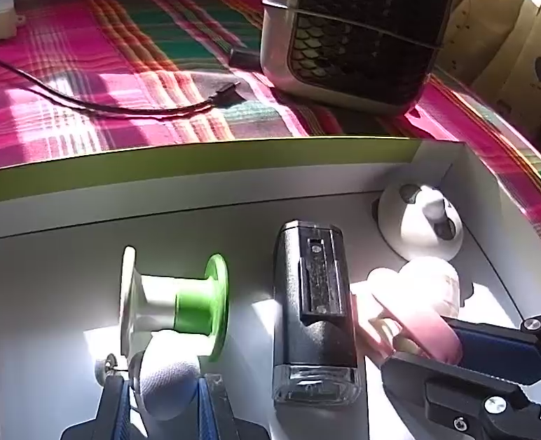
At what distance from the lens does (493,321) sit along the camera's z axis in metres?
0.187

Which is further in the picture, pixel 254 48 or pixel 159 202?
pixel 254 48

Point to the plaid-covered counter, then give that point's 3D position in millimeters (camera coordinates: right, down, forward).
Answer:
(91, 38), at (-129, -145, 295)

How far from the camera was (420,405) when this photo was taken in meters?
0.138

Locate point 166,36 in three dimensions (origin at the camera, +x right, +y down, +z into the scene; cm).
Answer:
(-7.5, -15.0, 32.0)

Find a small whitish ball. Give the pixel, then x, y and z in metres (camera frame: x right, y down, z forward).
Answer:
(165, 387), at (-0.026, 0.043, 0.103)

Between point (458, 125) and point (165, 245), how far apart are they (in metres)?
0.289

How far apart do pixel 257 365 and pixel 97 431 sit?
0.225 feet

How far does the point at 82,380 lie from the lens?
0.385 ft

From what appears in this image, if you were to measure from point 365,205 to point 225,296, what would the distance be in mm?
117

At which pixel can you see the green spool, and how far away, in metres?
(183, 304), 0.120 metres

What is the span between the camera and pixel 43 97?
0.724 ft

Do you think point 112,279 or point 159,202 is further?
point 159,202

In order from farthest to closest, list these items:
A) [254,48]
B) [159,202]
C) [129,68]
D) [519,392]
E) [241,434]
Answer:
1. [254,48]
2. [129,68]
3. [159,202]
4. [519,392]
5. [241,434]

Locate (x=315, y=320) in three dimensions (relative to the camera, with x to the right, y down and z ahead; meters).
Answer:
(0.015, 0.031, 0.133)

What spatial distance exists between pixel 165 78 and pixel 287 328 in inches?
7.46

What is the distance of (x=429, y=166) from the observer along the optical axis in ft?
0.741

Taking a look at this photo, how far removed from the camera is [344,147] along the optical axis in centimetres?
19.2

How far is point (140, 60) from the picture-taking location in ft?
0.914

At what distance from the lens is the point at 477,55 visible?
654 mm
